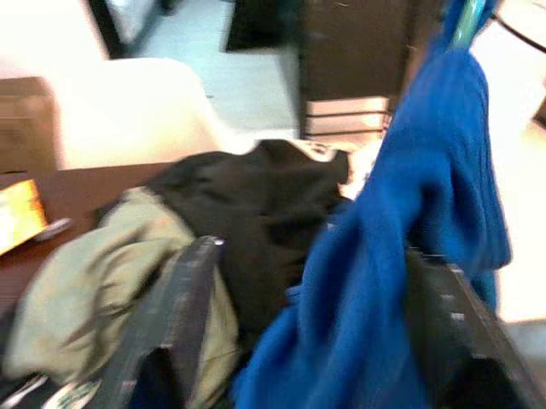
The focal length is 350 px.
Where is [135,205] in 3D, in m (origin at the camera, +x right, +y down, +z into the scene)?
(-0.145, 0.003, 0.356)

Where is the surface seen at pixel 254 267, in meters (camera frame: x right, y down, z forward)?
(-0.019, 0.059, 0.315)

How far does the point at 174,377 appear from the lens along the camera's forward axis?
0.226 feet

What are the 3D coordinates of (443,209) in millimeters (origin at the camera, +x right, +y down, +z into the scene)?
(48, 2, 99)

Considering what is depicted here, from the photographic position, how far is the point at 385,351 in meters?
0.087

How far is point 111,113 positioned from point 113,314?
1.526 feet

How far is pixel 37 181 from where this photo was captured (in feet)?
1.725

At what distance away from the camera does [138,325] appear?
0.070 metres

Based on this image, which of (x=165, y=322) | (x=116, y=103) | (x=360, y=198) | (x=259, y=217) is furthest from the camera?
(x=116, y=103)

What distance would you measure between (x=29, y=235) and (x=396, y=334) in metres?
0.480

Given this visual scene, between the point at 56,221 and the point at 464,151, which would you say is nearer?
the point at 464,151

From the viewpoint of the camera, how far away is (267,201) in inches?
15.72

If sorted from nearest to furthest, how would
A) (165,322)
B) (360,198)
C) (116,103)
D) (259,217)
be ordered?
(165,322), (360,198), (259,217), (116,103)

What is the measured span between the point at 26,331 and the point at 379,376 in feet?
1.142

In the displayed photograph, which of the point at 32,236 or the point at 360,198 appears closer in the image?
the point at 360,198

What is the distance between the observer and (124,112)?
650 millimetres

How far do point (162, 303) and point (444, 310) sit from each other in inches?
2.42

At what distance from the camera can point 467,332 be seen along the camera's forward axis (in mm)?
70

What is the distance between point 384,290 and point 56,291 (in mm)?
332

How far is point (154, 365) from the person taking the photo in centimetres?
6.5

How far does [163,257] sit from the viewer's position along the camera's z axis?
305 mm

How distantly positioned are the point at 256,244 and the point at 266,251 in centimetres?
1.2

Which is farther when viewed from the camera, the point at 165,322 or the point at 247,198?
the point at 247,198
